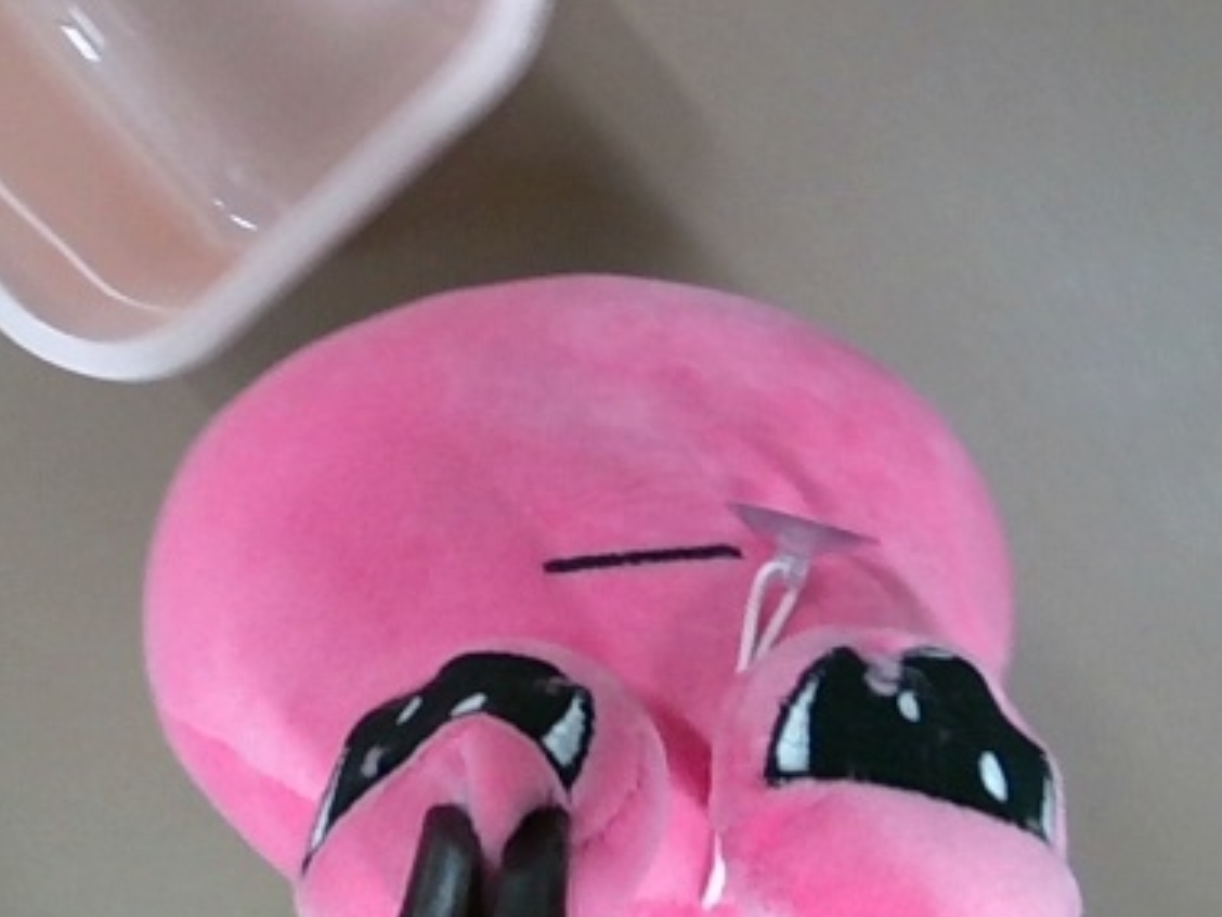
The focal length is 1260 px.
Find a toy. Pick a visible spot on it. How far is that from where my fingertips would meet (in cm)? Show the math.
Where the fingertips would meet: pixel (496, 876), depth ≈ 16.4 cm
Toy: pixel (619, 551), depth ≈ 21.9 cm
Ahead = object depth - fingertip depth = 21.9 - 16.4 = 5.5 cm
Right of the fingertips ≈ 1.8 cm
Down from the fingertips ≈ -3.7 cm
Straight-line distance = sqrt(ahead^2 + right^2 + down^2) = sqrt(5.5^2 + 1.8^2 + (-3.7)^2) = 6.9 cm
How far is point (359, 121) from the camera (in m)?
0.528
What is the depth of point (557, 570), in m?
0.219
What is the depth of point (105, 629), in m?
0.606
